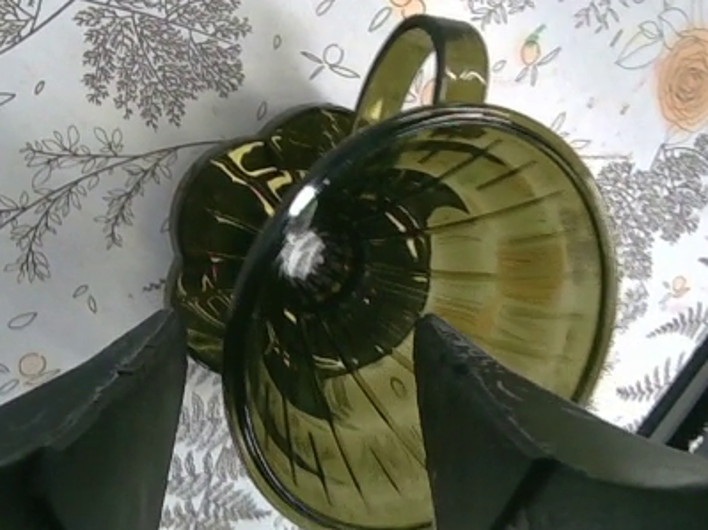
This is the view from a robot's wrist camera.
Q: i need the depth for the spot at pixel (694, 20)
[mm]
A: ~288 mm
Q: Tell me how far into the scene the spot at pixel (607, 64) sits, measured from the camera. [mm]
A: ~272 mm
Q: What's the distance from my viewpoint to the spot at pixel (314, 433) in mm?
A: ~179 mm
